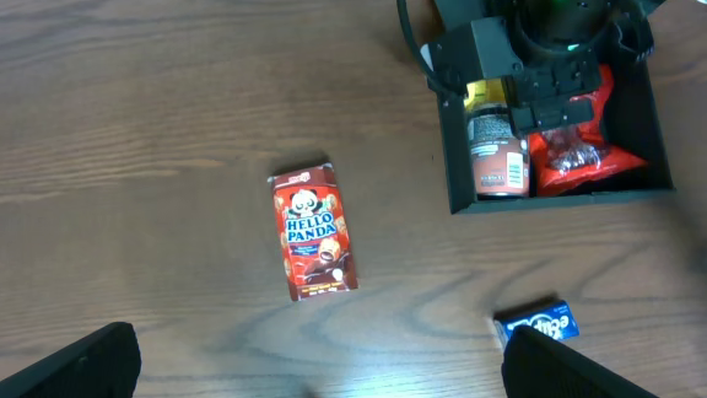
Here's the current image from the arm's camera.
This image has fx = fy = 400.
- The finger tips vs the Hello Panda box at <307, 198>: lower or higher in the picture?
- lower
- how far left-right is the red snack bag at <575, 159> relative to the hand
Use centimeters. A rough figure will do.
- right by 28 cm
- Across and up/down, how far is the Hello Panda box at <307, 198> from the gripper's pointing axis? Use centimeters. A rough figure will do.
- left by 1 cm / down by 12 cm
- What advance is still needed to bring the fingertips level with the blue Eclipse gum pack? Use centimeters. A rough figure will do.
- roughly 26 cm
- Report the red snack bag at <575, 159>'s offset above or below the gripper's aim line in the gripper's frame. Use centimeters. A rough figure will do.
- down by 7 cm
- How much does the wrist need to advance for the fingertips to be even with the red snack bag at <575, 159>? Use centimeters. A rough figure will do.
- roughly 34 cm
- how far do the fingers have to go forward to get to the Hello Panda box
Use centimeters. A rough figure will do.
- roughly 34 cm
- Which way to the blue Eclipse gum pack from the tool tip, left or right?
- right
